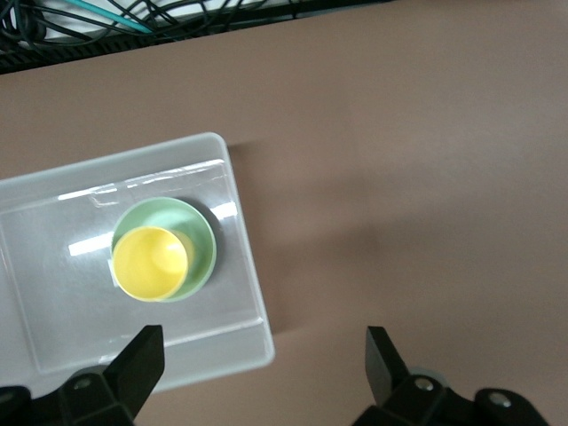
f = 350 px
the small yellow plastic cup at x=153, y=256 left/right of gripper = left
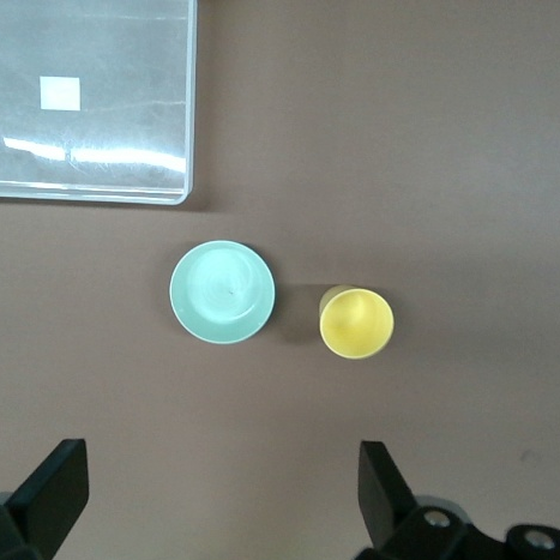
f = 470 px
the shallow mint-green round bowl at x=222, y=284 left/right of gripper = left
